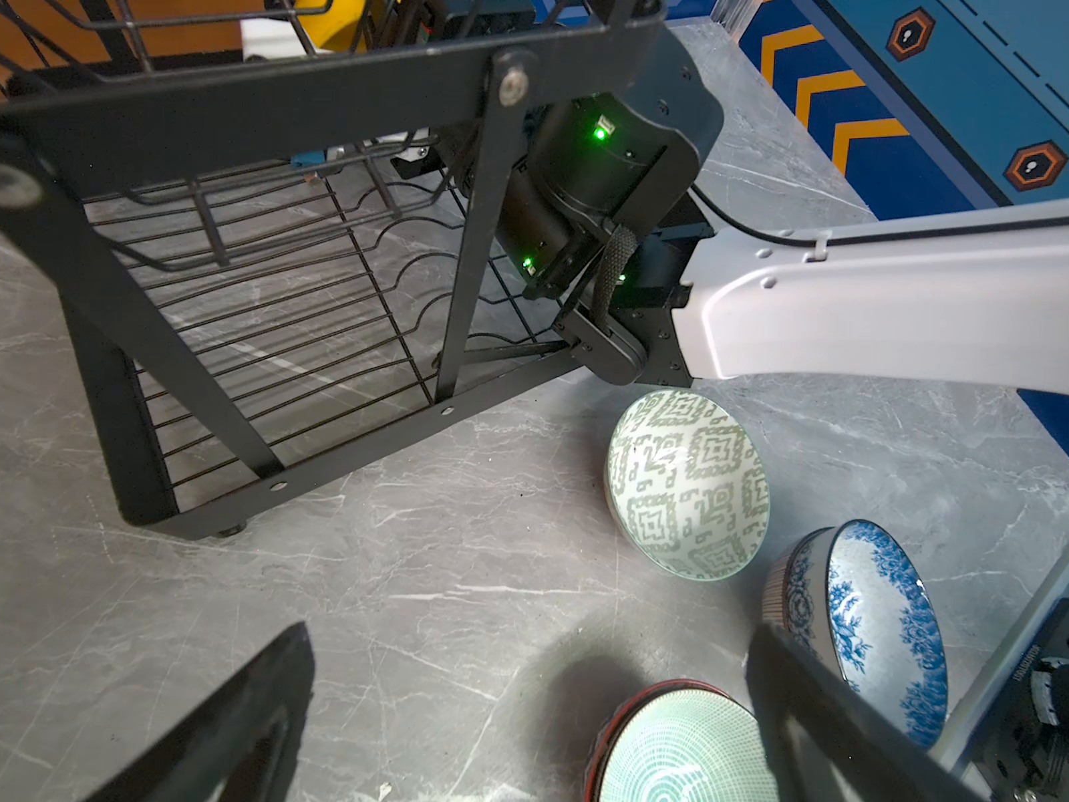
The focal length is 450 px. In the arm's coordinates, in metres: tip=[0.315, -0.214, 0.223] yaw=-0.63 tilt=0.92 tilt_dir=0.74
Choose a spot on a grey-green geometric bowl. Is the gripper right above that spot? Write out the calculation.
Grey-green geometric bowl: at (690, 505)
Spot straight below the gripper: (446, 627)
Gap right in the image ≈ 0.178 m
Gap up in the image ≈ 0.075 m
Image right, in the arm's axes = (cos(yaw), sin(yaw)) = (cos(-0.63), sin(-0.63)) = (0.808, -0.589)
Image up, in the arm's axes = (-sin(yaw), cos(yaw)) = (0.589, 0.808)
Move = gap right · image right + gap up · image up = 0.178 · (0.808, -0.589) + 0.075 · (0.589, 0.808) = (0.188, -0.044) m
Target = tip + move = (0.315, -0.214) + (0.188, -0.044) = (0.503, -0.258) m
Length of the move = √(0.188² + (-0.044)²) = 0.193 m
Lined up (within 0.02 m)? 0.193 ≥ 0.02, so no
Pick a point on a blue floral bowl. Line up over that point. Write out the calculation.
Blue floral bowl: at (846, 597)
Spot straight below the gripper: (446, 627)
Gap right in the image ≈ 0.280 m
Gap up in the image ≈ 0.013 m
Image right, in the arm's axes = (cos(yaw), sin(yaw)) = (cos(-0.63), sin(-0.63)) = (0.808, -0.589)
Image up, in the arm's axes = (-sin(yaw), cos(yaw)) = (0.589, 0.808)
Move = gap right · image right + gap up · image up = 0.280 · (0.808, -0.589) + 0.013 · (0.589, 0.808) = (0.234, -0.154) m
Target = tip + move = (0.315, -0.214) + (0.234, -0.154) = (0.549, -0.368) m
Length of the move = √(0.234² + (-0.154)²) = 0.280 m
Lined up before moving (within 0.02 m)? 0.280 ≥ 0.02, so no
